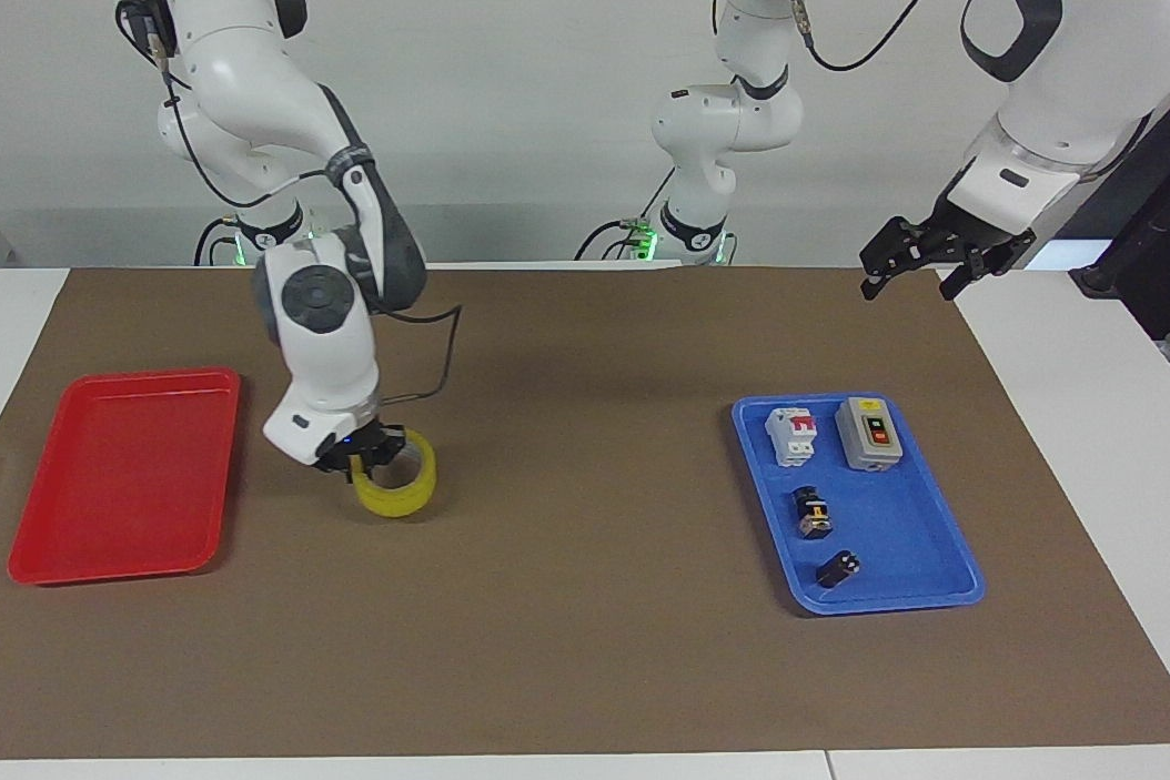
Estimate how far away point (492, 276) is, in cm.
124.2
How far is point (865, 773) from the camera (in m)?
0.777
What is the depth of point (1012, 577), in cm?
92.3
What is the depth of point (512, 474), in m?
0.997
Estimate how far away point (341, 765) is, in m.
0.773
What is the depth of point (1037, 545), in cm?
95.2
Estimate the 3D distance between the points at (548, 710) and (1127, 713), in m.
0.701
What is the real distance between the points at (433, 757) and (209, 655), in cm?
30.2
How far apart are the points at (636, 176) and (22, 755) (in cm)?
174.5
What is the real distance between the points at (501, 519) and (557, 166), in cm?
118.6
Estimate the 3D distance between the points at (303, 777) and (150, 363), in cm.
67.9
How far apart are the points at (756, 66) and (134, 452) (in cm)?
109.6
